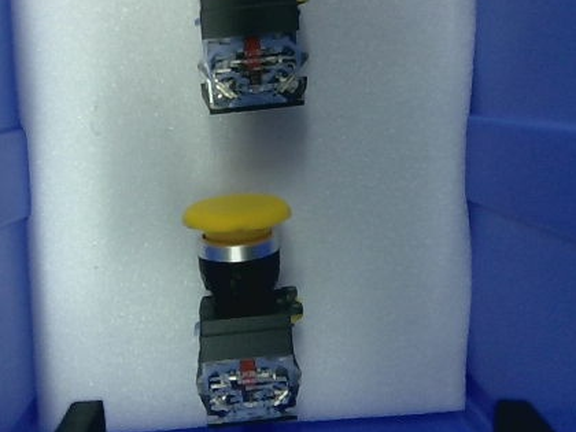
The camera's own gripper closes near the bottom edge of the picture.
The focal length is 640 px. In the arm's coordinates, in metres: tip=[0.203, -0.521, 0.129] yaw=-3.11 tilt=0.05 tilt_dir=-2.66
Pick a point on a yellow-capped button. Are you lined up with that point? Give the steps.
Yellow-capped button: pixel (235, 217)
Going straight down, the gripper lands at: (285, 333)
Error right in the image ≈ -0.017 m
Error up in the image ≈ 0.041 m
Image right, in the arm's axes = (cos(yaw), sin(yaw)) = (cos(-3.11), sin(-3.11)) = (-1.000, -0.032)
Image up, in the arm's axes = (-sin(yaw), cos(yaw)) = (0.032, -1.000)
Move = error right × image right + error up × image up = -0.017 × (-1.000, -0.032) + 0.041 × (0.032, -1.000) = (0.018, -0.040) m
Target = tip + move = (0.203, -0.521) + (0.018, -0.040) = (0.221, -0.561) m
Length of the move = √(0.018² + (-0.040)²) = 0.044 m
Lined up (within 0.02 m)? 0.044 ≥ 0.02, so no
